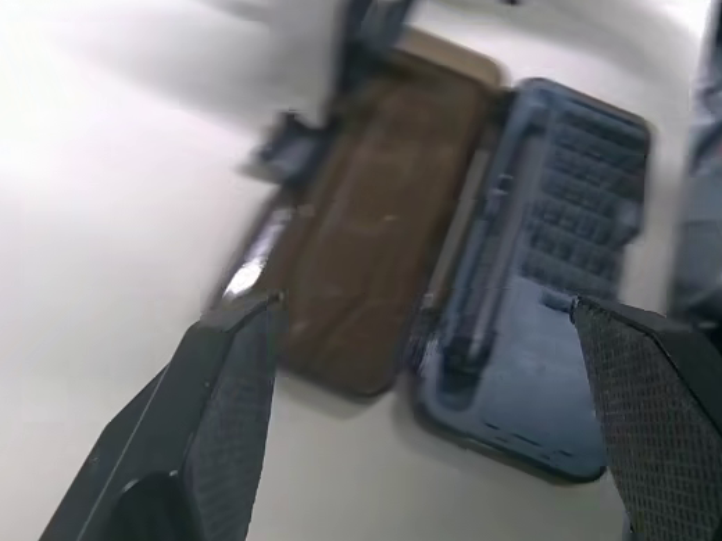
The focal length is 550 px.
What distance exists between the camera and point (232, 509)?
7.2 cm

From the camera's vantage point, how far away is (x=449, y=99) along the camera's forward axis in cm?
29.2

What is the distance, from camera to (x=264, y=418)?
0.089 meters

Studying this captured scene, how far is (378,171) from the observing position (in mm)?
265

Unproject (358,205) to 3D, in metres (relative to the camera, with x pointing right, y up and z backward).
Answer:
(-0.001, 0.030, -0.254)

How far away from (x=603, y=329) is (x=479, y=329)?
0.446 feet

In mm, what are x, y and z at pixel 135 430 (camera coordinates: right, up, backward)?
(-26, -19, -64)

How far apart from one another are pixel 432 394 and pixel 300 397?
52 mm

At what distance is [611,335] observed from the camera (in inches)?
3.46

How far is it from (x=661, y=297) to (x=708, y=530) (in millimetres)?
229

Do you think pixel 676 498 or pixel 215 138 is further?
pixel 215 138

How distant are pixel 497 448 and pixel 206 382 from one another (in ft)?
0.548

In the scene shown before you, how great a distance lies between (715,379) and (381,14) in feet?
0.776

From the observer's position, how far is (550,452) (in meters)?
0.207

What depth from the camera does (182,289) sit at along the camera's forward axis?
229mm

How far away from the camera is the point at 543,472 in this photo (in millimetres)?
215

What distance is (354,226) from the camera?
0.247 m

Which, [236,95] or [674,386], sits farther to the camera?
[236,95]

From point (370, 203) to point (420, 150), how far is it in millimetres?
43

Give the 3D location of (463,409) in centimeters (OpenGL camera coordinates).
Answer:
(4.0, -5.4, -21.2)

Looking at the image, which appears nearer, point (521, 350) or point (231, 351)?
point (231, 351)
